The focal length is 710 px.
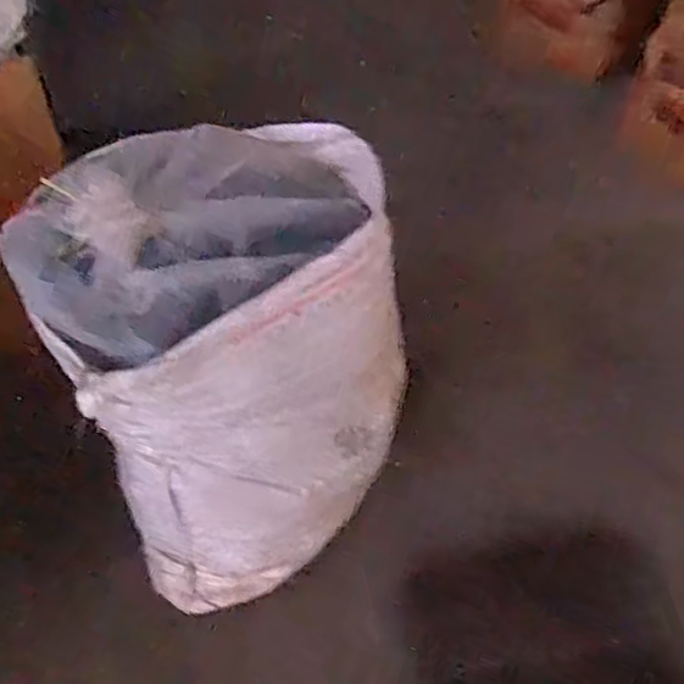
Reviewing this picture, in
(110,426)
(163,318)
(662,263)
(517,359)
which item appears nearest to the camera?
(163,318)

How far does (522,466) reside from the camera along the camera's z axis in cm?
149.2

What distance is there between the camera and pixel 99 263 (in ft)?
3.789

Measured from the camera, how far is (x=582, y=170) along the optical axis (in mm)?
1457

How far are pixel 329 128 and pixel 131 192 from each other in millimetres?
412

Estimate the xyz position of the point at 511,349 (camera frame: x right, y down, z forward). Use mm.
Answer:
(356, 19, 1537)

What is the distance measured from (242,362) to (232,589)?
1.873ft

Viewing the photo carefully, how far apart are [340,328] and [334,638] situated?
74.0 centimetres

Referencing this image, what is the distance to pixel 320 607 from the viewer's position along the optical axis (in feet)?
5.102

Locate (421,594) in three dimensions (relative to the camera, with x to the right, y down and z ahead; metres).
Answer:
(0.174, 0.551, 1.510)

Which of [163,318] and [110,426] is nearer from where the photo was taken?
[163,318]

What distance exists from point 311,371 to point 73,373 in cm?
40.3

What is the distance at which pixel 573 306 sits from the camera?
1483 mm

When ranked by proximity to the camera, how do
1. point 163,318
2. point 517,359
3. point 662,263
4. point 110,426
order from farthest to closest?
point 517,359, point 662,263, point 110,426, point 163,318

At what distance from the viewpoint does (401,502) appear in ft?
5.092

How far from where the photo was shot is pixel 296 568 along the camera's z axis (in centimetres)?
151.2

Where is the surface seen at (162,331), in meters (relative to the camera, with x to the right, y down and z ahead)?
(-0.285, -0.017, 1.117)

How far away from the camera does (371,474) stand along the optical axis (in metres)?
1.520

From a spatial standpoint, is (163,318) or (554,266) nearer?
(163,318)

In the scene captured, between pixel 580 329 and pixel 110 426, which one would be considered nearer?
pixel 110 426

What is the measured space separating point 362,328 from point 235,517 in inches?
17.75

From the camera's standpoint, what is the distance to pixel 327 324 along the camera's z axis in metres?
1.234

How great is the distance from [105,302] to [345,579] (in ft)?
2.767
